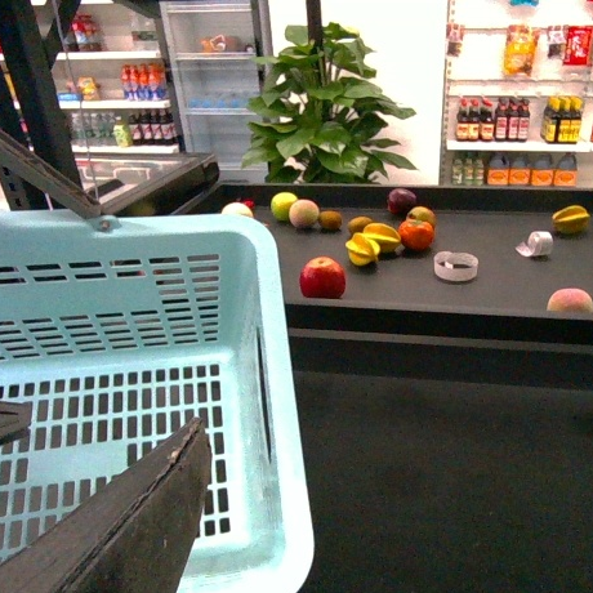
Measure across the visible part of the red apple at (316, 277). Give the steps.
Actual size ≈ 9.5 cm
Edges: (299, 277), (346, 277)
Size in the image = 346 - 299 = 47 px
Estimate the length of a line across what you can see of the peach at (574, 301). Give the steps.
Actual size ≈ 7.8 cm
Edges: (548, 301), (592, 301)
Size in the image = 592 - 548 = 44 px
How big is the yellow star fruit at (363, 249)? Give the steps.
Actual size ≈ 7.3 cm
Edges: (351, 262), (373, 240)
Size in the image = √((373 - 351)² + (262 - 240)²) = 31 px
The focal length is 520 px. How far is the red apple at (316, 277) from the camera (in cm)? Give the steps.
Distance = focal length · actual size / size in the image = 520 · 9.5 / 47 = 105.1 cm
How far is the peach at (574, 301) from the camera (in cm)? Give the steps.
Distance = focal length · actual size / size in the image = 520 · 7.8 / 44 = 92.2 cm
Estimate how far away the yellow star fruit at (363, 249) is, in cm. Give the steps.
Distance = focal length · actual size / size in the image = 520 · 7.3 / 31 = 122.5 cm
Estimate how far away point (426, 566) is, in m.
0.56
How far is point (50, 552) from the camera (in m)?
0.07
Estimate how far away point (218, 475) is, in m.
0.49
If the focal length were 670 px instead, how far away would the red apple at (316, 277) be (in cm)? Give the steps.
Distance = focal length · actual size / size in the image = 670 · 9.5 / 47 = 135.4 cm
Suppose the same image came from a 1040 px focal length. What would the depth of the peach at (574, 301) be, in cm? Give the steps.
Distance = focal length · actual size / size in the image = 1040 · 7.8 / 44 = 184.4 cm
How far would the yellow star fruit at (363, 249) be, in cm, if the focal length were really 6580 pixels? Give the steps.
Distance = focal length · actual size / size in the image = 6580 · 7.3 / 31 = 1549.5 cm
